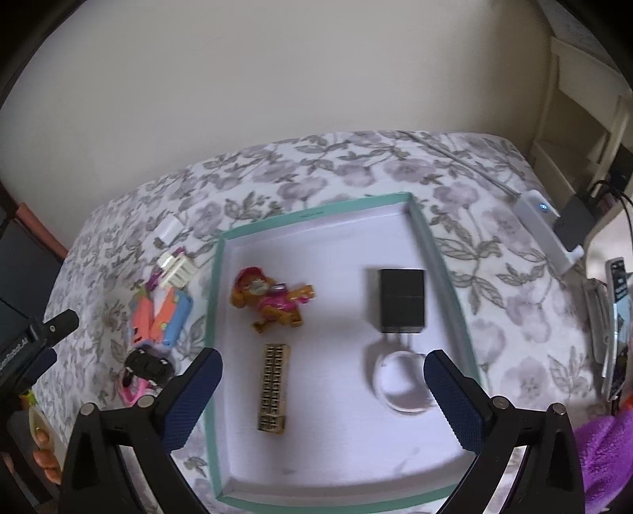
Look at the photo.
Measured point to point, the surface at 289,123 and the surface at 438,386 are 18.6 in apart.
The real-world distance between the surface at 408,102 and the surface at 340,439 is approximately 19.8 in.
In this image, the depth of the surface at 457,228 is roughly 9.8 in.
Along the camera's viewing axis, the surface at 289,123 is 15.6 in out.
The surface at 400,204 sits 10.2 in from the camera.
